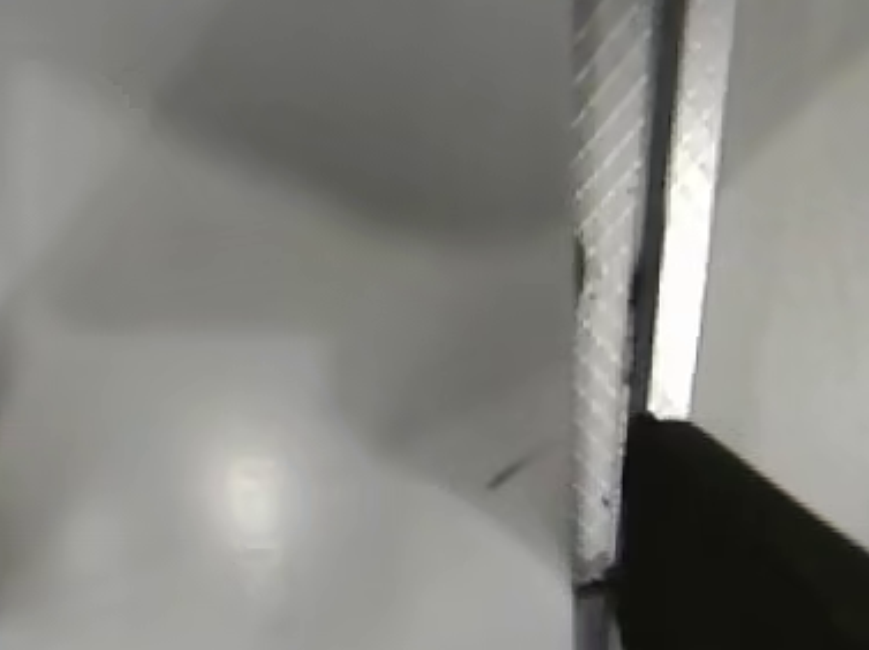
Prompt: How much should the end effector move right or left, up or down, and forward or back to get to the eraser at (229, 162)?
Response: left: 0.5 cm, up: 3.9 cm, back: 0.4 cm

